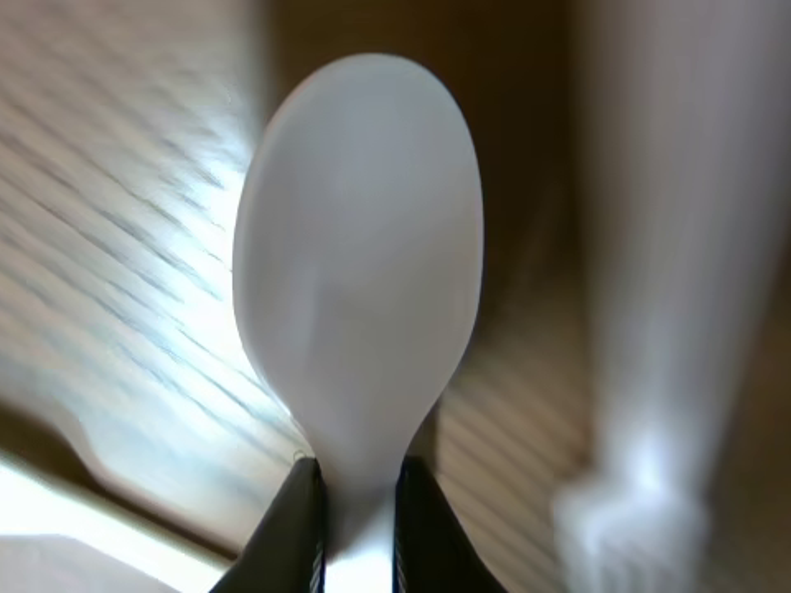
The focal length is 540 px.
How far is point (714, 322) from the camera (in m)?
0.09
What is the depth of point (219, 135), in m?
0.08
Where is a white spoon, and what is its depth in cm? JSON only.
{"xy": [360, 216], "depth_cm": 7.2}
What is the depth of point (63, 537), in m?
0.14
